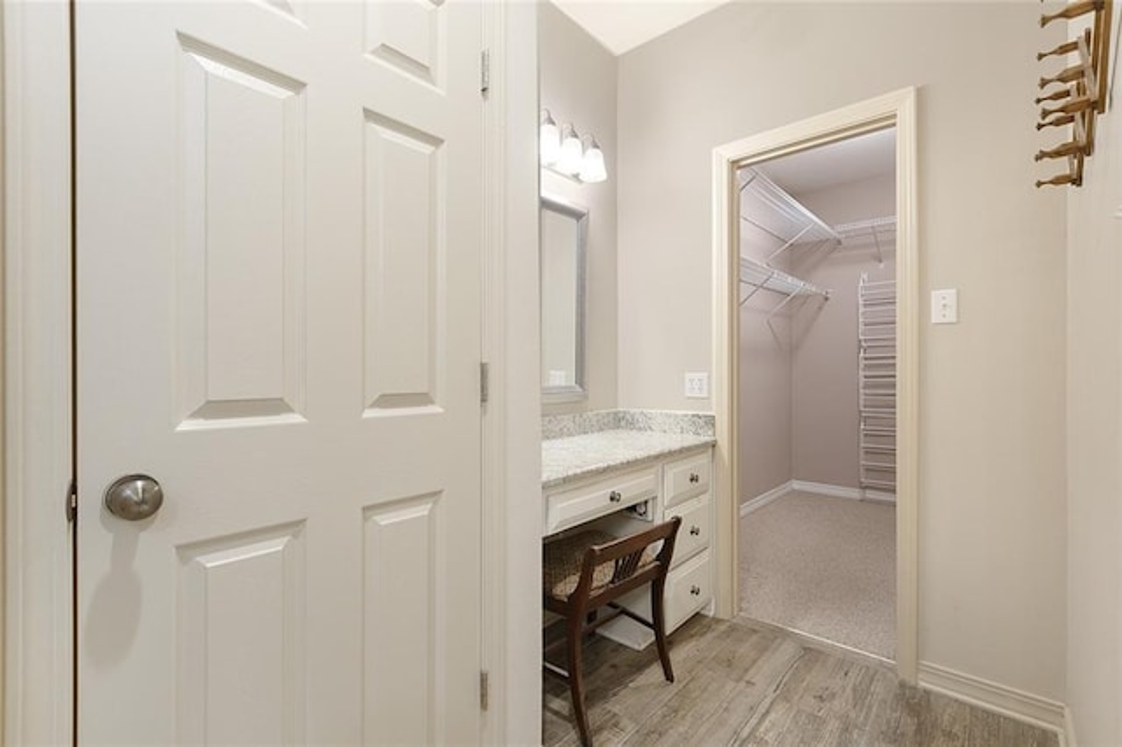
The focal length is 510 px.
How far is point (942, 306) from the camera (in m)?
1.73
